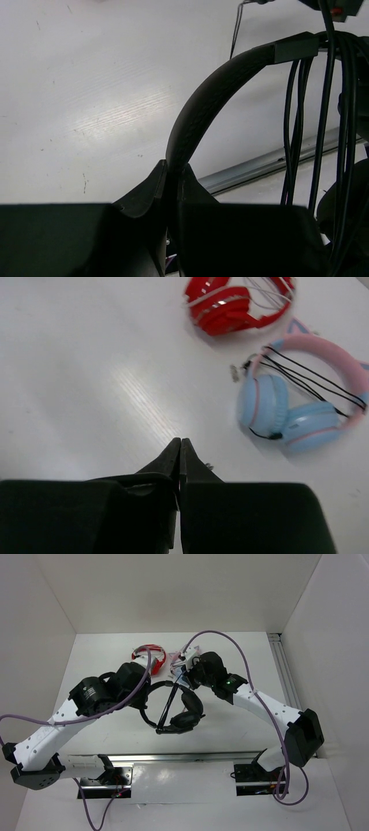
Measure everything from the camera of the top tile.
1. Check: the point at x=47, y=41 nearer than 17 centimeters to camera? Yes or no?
no
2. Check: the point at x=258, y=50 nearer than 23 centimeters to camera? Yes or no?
yes
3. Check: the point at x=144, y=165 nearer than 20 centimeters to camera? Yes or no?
no
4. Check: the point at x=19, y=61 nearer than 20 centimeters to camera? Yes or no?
no
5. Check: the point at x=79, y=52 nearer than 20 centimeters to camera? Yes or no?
no
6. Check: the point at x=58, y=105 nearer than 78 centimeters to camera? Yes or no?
yes
